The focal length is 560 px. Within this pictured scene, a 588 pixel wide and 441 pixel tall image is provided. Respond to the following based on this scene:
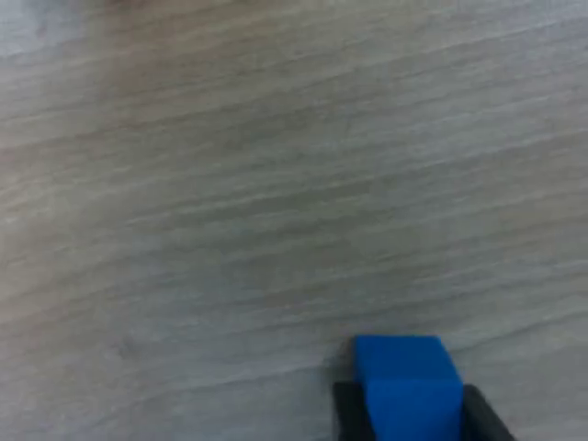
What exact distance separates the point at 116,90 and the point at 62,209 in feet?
0.123

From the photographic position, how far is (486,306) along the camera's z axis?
167 mm

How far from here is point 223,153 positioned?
157 mm

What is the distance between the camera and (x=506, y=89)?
152 millimetres

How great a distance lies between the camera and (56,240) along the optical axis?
0.163m

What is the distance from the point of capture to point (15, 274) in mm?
166

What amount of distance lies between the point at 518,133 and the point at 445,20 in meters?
0.037

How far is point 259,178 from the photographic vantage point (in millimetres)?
159

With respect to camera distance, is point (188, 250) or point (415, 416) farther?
point (188, 250)

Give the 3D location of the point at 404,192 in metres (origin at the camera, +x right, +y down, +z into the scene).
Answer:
(0.032, -0.008, 0.159)

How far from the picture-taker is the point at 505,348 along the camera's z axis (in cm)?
17.1

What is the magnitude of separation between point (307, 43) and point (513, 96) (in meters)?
0.057

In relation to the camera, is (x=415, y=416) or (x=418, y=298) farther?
(x=418, y=298)

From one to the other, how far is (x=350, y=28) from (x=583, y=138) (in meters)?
0.071

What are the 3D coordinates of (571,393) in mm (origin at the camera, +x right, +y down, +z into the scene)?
(85, 53, 174)

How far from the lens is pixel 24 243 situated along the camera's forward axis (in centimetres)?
16.4

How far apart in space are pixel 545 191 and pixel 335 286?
0.212ft

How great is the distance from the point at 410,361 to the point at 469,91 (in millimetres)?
74

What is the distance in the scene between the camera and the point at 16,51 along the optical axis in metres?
0.151

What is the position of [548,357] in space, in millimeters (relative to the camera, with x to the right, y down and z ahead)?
(77, 41, 171)
